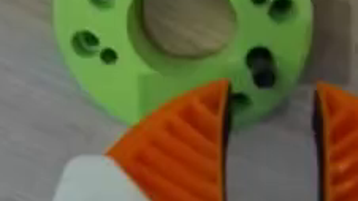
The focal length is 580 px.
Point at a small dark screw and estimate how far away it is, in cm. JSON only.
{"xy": [263, 63], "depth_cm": 20.1}
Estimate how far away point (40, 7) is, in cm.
21.4
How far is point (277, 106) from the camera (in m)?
0.230
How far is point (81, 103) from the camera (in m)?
0.230
